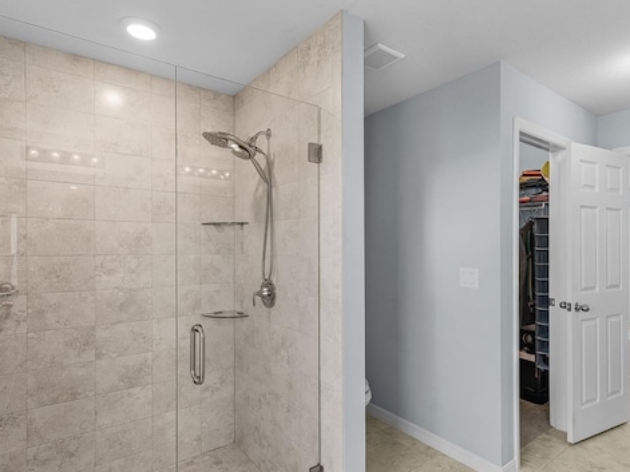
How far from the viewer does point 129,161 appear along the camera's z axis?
175 centimetres

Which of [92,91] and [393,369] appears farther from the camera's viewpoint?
[393,369]

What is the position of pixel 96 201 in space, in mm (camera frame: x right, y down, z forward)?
(-948, -148, 1685)

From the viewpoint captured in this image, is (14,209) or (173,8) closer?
(14,209)

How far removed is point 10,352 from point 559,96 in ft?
11.9

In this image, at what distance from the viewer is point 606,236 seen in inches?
111

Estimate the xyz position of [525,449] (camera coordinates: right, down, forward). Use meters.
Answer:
(1.44, 1.47, 2.49)

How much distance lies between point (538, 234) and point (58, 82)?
137 inches

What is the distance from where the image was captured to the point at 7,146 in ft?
4.68

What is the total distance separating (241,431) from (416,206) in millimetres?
1879

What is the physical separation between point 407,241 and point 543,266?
4.43ft

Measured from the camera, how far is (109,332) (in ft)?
5.69

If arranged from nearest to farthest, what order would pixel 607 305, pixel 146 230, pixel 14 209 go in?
pixel 14 209 → pixel 146 230 → pixel 607 305

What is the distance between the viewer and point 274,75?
2.33m

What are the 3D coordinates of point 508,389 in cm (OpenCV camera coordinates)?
(118, 93, 222)

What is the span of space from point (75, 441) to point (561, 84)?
350 cm

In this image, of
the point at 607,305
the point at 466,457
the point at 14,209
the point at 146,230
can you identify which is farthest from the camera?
the point at 607,305

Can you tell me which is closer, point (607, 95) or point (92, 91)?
point (92, 91)

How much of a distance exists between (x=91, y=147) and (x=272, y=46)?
3.61ft

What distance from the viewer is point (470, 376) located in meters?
2.36

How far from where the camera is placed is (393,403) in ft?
9.53

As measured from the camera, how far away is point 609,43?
211cm

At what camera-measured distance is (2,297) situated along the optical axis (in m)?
1.50
